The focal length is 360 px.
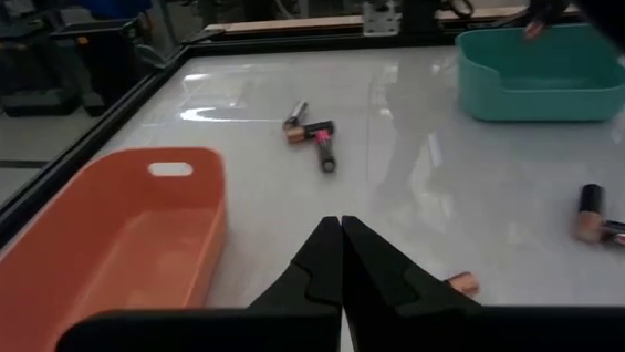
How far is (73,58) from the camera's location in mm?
2181

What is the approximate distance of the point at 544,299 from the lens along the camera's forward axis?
21.2 cm

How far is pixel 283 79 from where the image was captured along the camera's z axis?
0.481m

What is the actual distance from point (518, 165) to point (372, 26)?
1.138ft

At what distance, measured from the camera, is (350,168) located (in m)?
0.322

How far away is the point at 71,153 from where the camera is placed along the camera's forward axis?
35.8 centimetres

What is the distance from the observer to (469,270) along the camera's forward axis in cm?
23.2

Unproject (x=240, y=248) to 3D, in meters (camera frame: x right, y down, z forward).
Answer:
(-0.053, 0.053, 0.262)

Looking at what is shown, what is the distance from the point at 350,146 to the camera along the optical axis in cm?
34.8

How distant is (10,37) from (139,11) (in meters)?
1.075

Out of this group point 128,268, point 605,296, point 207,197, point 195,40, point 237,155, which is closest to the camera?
point 605,296

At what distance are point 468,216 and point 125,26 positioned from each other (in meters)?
2.363

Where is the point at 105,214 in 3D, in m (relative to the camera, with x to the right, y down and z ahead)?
(-0.154, 0.029, 0.263)

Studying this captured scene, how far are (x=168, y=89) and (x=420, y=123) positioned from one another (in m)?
0.341

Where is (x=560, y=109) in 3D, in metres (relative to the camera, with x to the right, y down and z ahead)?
(0.231, -0.062, 0.333)

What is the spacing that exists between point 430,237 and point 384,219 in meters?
0.036

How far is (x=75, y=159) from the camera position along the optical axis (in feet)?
1.165

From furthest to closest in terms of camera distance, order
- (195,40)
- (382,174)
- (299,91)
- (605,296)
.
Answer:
(195,40)
(299,91)
(382,174)
(605,296)

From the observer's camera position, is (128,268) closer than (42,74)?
Yes

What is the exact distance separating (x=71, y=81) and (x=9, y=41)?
14.82 inches

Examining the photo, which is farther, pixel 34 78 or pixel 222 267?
pixel 34 78

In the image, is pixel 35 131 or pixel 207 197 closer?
pixel 207 197

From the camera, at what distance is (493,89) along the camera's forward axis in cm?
33.2
